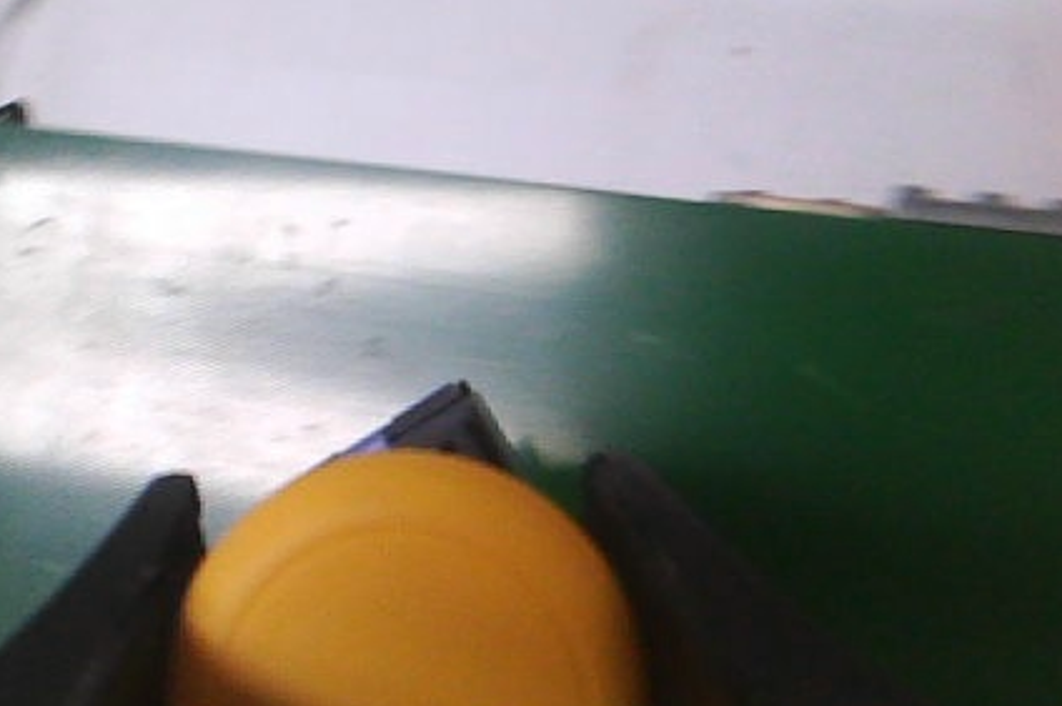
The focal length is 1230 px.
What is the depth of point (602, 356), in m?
0.245
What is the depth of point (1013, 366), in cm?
23.4
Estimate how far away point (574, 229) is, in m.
0.250
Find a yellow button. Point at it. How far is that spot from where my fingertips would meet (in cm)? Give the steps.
Where the fingertips would meet: at (414, 564), depth ≈ 11.7 cm
Yellow button: at (409, 662), depth ≈ 8.6 cm
Forward = object depth − fingertip depth = 8.6 − 11.7 = -3.1 cm
Right of the fingertips ≈ -0.1 cm
Down from the fingertips ≈ -0.2 cm
Total distance = √(forward² + right² + down²) = √((-3.1)² + (-0.1)² + (-0.2)²) = 3.1 cm
